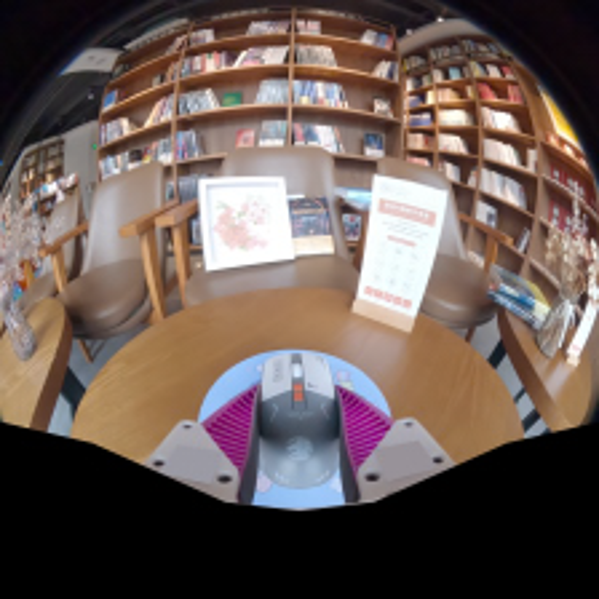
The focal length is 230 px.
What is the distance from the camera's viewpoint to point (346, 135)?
5.121 ft

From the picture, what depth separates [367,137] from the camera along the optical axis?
4.860 feet

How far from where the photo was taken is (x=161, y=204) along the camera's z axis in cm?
76.6

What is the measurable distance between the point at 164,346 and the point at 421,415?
0.343 meters

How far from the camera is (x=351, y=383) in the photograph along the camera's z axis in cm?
25.3

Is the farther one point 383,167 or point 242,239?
point 383,167

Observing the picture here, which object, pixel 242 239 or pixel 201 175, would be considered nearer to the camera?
pixel 242 239

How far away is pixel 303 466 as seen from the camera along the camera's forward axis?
0.118 meters

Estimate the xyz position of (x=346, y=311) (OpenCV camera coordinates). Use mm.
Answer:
(75, 21, 372)

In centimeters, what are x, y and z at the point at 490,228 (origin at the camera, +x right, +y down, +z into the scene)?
(86.2, -31.6, 74.8)

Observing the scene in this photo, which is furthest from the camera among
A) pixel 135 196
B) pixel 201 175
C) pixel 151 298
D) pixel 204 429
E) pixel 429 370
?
pixel 201 175

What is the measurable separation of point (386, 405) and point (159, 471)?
0.232 meters

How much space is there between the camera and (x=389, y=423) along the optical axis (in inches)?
3.87

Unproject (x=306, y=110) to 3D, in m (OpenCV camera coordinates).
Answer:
(0.048, -1.408, 1.330)

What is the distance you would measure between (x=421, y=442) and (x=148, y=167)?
3.792 ft

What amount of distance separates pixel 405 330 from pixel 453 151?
106.81 inches

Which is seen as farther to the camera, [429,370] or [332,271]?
[332,271]

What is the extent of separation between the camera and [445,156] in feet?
6.889

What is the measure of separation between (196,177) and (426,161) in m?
2.759

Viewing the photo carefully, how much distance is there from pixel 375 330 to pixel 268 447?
0.257 m

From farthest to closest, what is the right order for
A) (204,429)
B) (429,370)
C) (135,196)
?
(135,196)
(429,370)
(204,429)

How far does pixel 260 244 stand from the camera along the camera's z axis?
2.315 ft

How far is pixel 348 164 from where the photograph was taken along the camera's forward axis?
5.649ft
